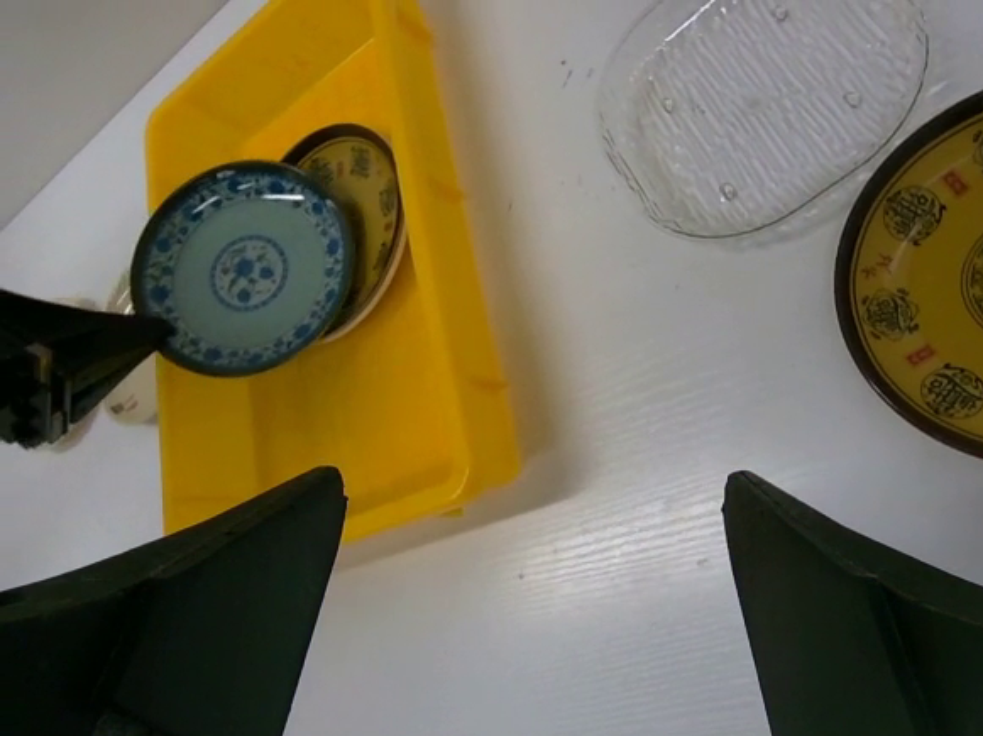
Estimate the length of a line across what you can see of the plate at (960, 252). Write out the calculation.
True span ≈ 13.7 cm
Edge pixels: (959, 105), (959, 447)
Span in the image = 447 − 105 = 342 px
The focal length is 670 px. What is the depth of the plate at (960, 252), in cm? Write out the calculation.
Depth = focal length × true span ÷ span in the image = 670 × 13.7 ÷ 342 = 26.8 cm
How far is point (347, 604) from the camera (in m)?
0.410
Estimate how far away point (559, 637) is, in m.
0.335
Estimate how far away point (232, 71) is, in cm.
48.3
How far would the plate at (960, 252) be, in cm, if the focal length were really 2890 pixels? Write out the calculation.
Depth = focal length × true span ÷ span in the image = 2890 × 13.7 ÷ 342 = 115.8 cm
